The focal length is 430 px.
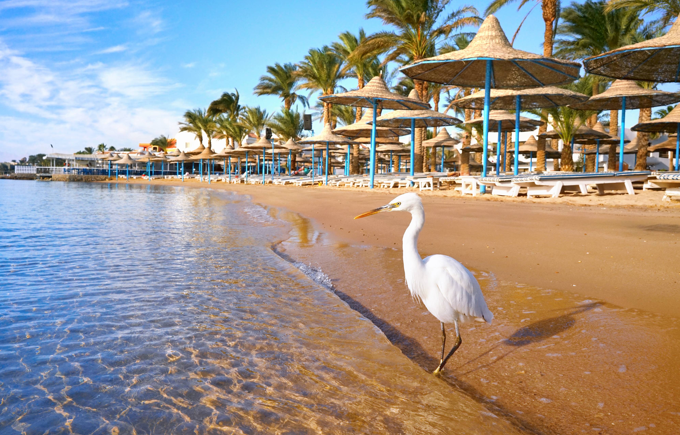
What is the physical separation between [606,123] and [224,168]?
45871mm

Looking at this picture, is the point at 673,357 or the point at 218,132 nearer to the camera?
the point at 673,357

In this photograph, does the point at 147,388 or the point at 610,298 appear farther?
the point at 610,298

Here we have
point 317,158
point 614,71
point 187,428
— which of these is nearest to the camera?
point 187,428

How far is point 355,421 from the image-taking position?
242 cm

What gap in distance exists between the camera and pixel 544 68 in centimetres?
1419

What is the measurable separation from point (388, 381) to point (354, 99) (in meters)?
19.1

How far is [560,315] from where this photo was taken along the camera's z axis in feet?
12.8

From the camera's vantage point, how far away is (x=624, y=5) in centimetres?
1936

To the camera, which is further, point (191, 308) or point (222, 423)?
point (191, 308)

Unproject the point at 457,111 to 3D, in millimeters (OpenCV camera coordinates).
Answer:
(8875, -8034, 32852)

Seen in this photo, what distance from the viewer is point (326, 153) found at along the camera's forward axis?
2907 cm

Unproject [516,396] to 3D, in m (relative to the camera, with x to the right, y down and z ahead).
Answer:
(1.07, 1.08, 2.74)

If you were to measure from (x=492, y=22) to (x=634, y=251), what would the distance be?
10.9m

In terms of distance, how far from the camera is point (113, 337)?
3.52 meters

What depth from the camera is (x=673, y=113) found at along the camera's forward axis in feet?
70.6

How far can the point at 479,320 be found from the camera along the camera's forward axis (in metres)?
3.80

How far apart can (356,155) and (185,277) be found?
28832mm

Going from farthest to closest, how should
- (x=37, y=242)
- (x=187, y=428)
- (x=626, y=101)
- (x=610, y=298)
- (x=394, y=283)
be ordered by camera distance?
(x=626, y=101)
(x=37, y=242)
(x=394, y=283)
(x=610, y=298)
(x=187, y=428)

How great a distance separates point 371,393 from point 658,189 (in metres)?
12.1

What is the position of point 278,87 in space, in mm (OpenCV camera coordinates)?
(-5595, -11726, 38335)

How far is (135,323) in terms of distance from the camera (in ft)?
12.6

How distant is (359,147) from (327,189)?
1789 cm
